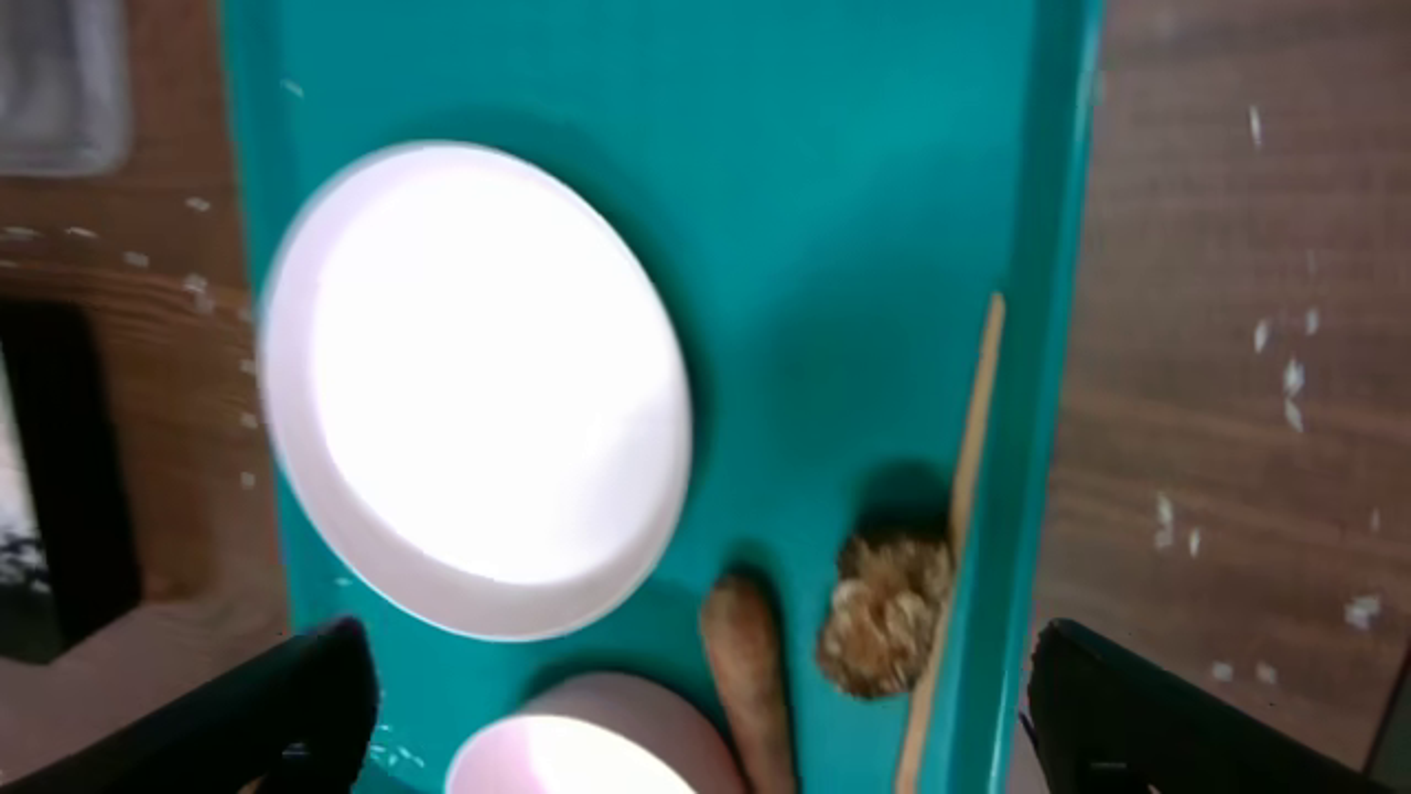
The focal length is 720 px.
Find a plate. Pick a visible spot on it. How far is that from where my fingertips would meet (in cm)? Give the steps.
Where the fingertips would meet: at (697, 657), depth ~ 9.5 cm
Plate: at (475, 387), depth ~ 28.3 cm
Ahead = object depth - fingertip depth = 28.3 - 9.5 = 18.8 cm
Right of the fingertips ~ -8.9 cm
Down from the fingertips ~ -3.8 cm
Total distance = sqrt(ahead**2 + right**2 + down**2) = sqrt(18.8**2 + (-8.9)**2 + (-3.8)**2) = 21.1 cm
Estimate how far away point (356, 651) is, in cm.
9.2
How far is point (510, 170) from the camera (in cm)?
24.6
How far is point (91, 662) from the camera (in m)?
0.416
